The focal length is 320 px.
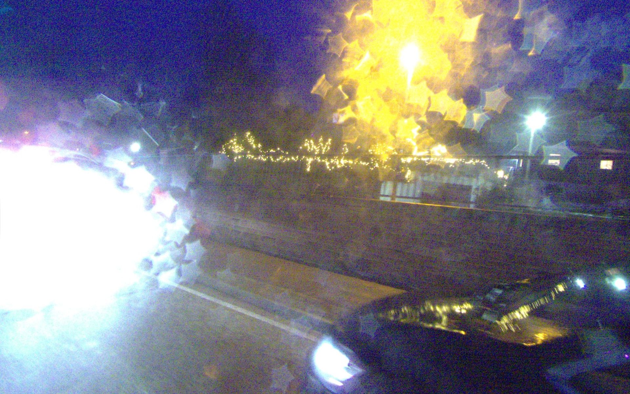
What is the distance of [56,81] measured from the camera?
3835 millimetres

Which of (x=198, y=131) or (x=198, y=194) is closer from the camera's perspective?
(x=198, y=194)

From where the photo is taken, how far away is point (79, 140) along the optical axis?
4.31 metres

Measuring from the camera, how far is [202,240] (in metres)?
9.57

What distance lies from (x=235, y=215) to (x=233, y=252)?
3.43 ft

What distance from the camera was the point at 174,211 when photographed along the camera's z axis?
11.4m

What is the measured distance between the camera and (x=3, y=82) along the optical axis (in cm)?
367

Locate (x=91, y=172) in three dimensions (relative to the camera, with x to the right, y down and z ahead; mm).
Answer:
(-3113, -447, 4471)

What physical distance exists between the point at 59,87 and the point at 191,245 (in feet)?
15.6

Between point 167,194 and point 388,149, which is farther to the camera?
point 388,149

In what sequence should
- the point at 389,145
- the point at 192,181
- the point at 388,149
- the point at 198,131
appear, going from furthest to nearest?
the point at 198,131
the point at 389,145
the point at 388,149
the point at 192,181

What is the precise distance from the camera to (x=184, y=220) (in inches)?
427

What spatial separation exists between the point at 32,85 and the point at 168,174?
8.79m

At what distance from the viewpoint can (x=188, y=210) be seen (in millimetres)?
10775

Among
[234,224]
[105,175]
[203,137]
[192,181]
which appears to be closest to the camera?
[105,175]

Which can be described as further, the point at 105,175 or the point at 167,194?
the point at 167,194

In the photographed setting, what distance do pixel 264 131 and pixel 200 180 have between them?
434 inches

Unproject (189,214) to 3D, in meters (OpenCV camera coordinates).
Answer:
(-4.18, 0.28, 10.70)

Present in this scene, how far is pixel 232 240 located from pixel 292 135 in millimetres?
22675

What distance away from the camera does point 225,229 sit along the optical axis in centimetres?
934

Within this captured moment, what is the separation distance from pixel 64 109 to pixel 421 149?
23969 millimetres

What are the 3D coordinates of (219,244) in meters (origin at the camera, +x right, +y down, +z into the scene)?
(-2.78, 1.05, 9.27)

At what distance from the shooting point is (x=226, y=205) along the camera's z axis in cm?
953
